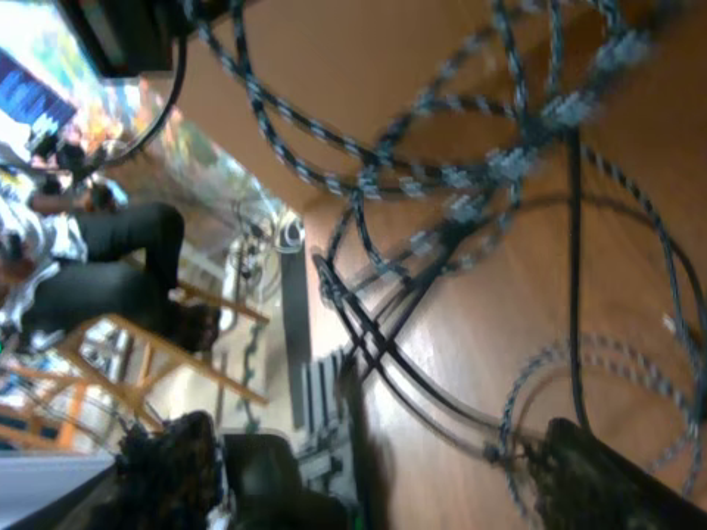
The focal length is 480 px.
> From the camera's point of view, is the surface at (398, 106) or the surface at (271, 411) farther away?
The farther one is the surface at (271, 411).
> Which is further into the scene, the surface at (165, 142) or the surface at (675, 112)?
The surface at (165, 142) sits farther back.
> What is the distance between the camera and the surface at (249, 355)?
Somewhere near 219 centimetres.
> depth check: the surface at (469, 30) beyond the surface at (265, 336)? Yes or no?
no
